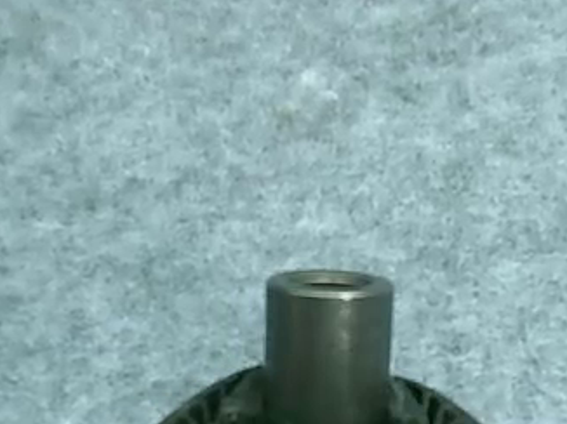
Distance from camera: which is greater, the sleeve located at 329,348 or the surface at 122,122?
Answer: surface at 122,122
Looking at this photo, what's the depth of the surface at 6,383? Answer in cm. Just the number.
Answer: 15.9
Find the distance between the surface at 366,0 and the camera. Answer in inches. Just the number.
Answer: 6.5
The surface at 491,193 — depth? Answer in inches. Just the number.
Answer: 6.2
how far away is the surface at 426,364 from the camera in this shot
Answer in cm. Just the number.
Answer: 15.2
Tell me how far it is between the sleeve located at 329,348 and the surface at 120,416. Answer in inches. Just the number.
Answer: 2.7
